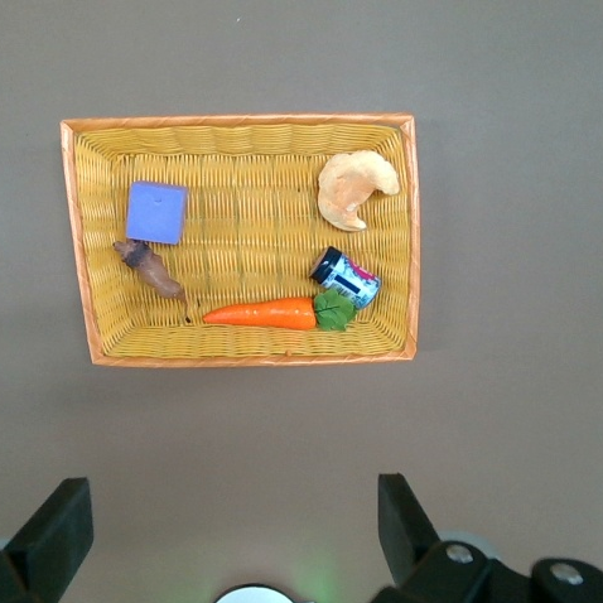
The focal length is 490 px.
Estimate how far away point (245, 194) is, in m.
0.568
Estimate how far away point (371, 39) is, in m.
0.540
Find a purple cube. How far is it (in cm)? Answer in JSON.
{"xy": [155, 220], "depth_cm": 54.6}
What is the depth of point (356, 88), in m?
0.550
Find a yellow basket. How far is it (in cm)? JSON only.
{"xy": [256, 232], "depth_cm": 57.7}
